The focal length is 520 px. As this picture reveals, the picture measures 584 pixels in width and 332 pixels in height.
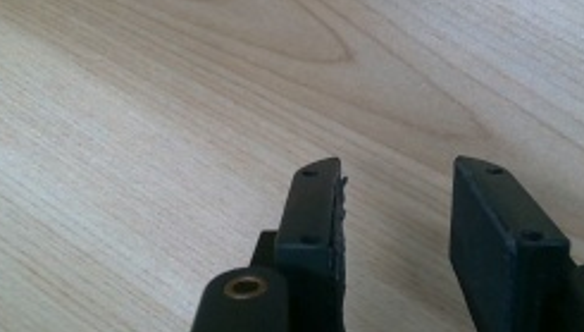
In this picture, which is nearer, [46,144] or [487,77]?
[487,77]

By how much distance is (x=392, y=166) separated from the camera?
128mm

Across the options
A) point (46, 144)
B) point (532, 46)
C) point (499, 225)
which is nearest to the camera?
point (499, 225)

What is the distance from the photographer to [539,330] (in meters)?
0.070

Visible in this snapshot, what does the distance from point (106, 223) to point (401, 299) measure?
7.8 centimetres

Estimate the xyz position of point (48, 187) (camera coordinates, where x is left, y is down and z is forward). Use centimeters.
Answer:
(6.4, 0.6, 14.5)

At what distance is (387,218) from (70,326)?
3.36 inches

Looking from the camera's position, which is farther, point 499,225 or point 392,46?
point 392,46

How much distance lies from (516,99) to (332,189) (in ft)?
0.209

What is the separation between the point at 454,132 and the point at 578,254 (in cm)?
4.2

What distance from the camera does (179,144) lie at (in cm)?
14.0

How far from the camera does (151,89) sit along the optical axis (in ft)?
0.469

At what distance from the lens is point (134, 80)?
0.144m

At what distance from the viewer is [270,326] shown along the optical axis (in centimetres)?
6.4

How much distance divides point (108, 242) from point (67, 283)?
1.5 cm

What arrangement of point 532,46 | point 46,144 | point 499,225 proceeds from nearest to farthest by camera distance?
point 499,225, point 532,46, point 46,144

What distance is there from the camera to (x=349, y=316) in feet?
0.412

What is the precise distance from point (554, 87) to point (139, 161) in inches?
4.26

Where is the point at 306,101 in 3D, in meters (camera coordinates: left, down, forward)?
(-0.004, -0.017, 0.135)

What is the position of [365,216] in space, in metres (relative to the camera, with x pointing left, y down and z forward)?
(-0.019, 0.012, 0.128)

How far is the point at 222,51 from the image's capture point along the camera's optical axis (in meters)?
0.140

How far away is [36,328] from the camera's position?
0.141 m
